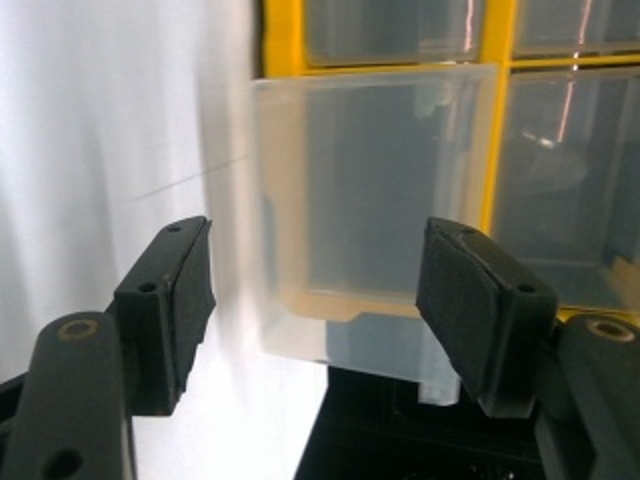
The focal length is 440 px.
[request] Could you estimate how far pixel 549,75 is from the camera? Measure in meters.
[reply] 0.217
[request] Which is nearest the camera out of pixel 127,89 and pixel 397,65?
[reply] pixel 127,89
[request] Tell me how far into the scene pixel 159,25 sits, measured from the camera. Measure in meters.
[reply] 0.140
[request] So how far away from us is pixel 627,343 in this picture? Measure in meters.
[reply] 0.070
